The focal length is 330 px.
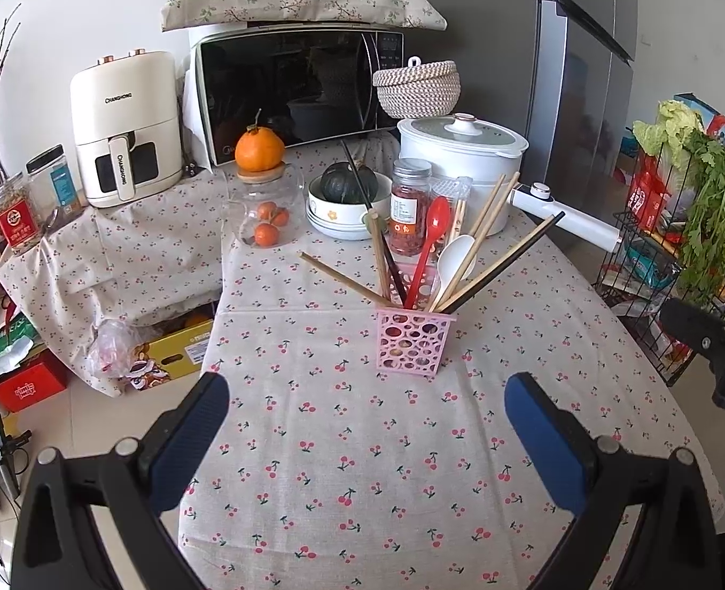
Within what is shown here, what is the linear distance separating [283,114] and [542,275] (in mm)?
557

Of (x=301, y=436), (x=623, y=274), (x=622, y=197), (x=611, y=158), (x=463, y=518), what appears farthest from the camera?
(x=622, y=197)

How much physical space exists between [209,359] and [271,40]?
53.7 centimetres

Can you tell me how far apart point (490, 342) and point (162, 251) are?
2.022ft

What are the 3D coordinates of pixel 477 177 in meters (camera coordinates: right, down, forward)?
(0.177, -0.179, 0.459)

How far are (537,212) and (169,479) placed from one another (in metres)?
0.564

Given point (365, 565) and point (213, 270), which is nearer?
point (365, 565)

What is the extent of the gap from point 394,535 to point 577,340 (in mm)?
341

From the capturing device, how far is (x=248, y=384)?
1.138 feet

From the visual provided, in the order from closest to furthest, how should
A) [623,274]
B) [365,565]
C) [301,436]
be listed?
1. [365,565]
2. [301,436]
3. [623,274]

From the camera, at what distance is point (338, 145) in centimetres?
70.3

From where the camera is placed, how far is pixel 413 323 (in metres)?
0.307

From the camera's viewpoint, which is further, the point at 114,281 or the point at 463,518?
the point at 114,281

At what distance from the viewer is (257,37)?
0.422 meters

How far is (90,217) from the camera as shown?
1.510 ft

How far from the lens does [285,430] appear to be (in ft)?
1.003

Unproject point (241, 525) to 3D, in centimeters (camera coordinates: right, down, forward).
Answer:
(-10.7, 20.6, 22.5)

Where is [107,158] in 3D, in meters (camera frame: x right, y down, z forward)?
(-0.471, -0.244, 0.429)

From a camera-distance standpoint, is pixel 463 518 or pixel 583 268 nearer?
pixel 463 518

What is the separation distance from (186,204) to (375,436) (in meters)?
0.556

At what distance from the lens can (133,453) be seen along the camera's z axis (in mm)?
62

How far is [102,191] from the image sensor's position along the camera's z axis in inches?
18.15

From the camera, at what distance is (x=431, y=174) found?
48.1 centimetres
